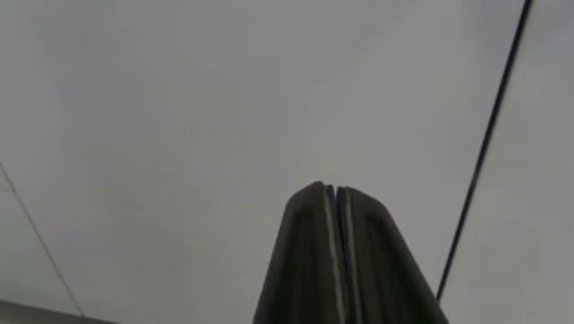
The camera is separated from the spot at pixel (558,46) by 36.9 cm.
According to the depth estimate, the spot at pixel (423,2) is 36.8 cm from the camera.
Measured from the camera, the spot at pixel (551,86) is 38.9 cm away.
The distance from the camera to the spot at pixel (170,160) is 50.4 cm.
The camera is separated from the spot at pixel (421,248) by 52.5 cm.
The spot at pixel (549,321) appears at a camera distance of 56.7 cm.
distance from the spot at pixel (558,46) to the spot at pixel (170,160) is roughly 30.0 cm
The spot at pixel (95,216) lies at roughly 58.1 cm from the camera.
